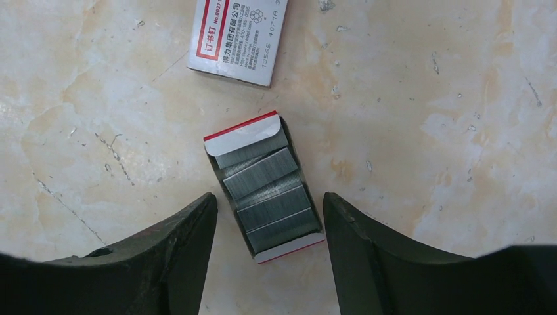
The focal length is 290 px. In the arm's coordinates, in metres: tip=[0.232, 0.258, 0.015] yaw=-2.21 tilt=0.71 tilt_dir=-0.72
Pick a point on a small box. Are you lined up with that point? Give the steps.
Small box: at (236, 24)
Where the gripper would land if lowered vertically: (271, 198)
Offset right in the image: about -0.016 m
Offset up in the image: about 0.083 m
Image right, in the arm's axes = (cos(yaw), sin(yaw)) = (cos(-2.21), sin(-2.21)) = (-0.597, -0.803)
Image up, in the arm's axes = (-sin(yaw), cos(yaw)) = (0.803, -0.597)
Move = offset right * image right + offset up * image up = -0.016 * (-0.597, -0.803) + 0.083 * (0.803, -0.597) = (0.076, -0.037) m
New position = tip + move = (0.232, 0.258) + (0.076, -0.037) = (0.308, 0.221) m
Distance to move = sqrt(0.076^2 + (-0.037)^2) = 0.085 m
Lined up (within 0.02 m)? 0.085 >= 0.02, so no
